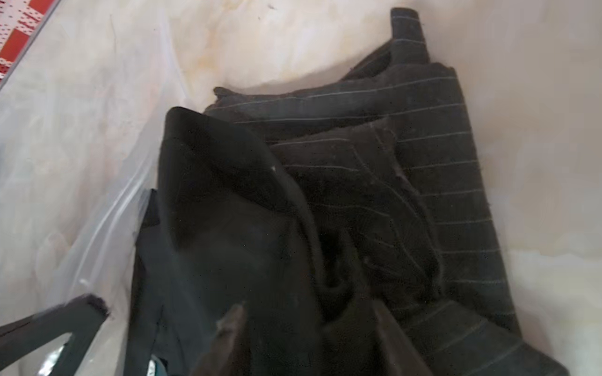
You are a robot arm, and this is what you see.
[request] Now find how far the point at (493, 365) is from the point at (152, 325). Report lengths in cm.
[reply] Somewhere around 20.0 centimetres.
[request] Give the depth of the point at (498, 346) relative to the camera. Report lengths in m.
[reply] Its depth is about 0.124 metres.
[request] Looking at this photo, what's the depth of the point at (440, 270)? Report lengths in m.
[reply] 0.136 metres or so.
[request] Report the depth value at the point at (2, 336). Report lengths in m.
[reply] The point at (2, 336) sits about 0.165 metres away.
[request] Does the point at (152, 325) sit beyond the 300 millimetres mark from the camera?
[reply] No.
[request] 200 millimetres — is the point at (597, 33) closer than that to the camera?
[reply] Yes.
